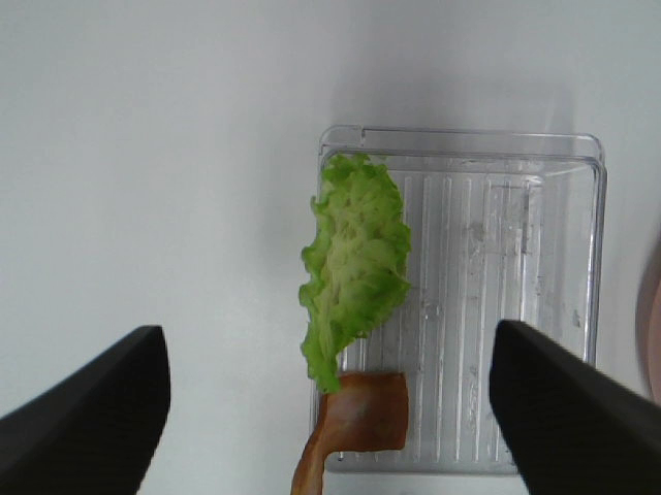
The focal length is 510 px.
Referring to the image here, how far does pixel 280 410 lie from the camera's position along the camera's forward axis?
0.29m

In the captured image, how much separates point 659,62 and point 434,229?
0.15m

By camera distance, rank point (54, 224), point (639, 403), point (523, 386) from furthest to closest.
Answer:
point (54, 224) > point (523, 386) > point (639, 403)

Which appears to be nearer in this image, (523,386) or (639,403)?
(639,403)

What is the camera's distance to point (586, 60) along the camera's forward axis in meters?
0.28

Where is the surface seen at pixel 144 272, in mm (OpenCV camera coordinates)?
(-102, 27, 284)

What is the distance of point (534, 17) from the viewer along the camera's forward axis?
0.28m

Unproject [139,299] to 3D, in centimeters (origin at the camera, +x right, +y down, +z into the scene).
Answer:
(-10.5, 4.2, 28.4)

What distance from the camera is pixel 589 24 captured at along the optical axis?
0.928 feet

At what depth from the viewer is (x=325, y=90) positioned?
0.28 metres

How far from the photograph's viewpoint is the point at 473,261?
288 millimetres

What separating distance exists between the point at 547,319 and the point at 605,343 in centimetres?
3.7

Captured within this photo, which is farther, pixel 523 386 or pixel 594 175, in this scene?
pixel 594 175

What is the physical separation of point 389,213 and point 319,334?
85mm

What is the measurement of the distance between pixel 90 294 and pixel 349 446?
0.17 metres

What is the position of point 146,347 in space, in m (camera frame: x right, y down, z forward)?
(-0.038, 0.025, 0.105)

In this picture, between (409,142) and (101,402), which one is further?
(409,142)

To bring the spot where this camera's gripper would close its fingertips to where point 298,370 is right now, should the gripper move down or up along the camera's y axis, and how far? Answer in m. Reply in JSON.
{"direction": "down", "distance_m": 0.051}

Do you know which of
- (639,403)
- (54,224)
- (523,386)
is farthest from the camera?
(54,224)

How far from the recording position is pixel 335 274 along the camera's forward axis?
0.25 metres

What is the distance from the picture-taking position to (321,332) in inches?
8.69

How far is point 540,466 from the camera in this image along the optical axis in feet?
0.33

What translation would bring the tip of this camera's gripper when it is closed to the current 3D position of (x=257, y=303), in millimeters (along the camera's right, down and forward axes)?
(-40, 13, 166)

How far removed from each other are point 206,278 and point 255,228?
0.130ft

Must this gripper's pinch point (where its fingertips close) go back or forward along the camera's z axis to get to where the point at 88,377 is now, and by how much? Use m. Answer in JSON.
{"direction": "back", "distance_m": 0.029}

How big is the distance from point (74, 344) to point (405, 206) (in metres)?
0.20

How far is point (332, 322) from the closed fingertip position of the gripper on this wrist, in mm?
151
